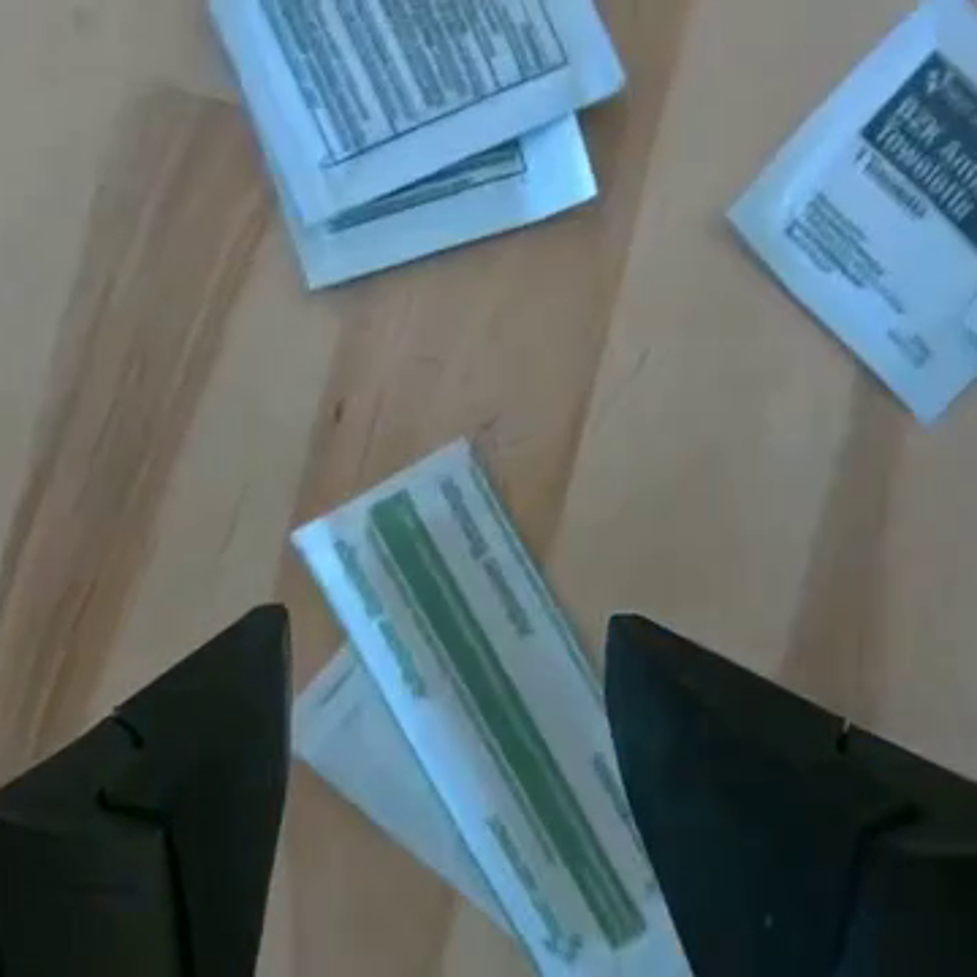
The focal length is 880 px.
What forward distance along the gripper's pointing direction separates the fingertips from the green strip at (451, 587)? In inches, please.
1.4

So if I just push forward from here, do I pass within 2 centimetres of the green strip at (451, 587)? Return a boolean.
True

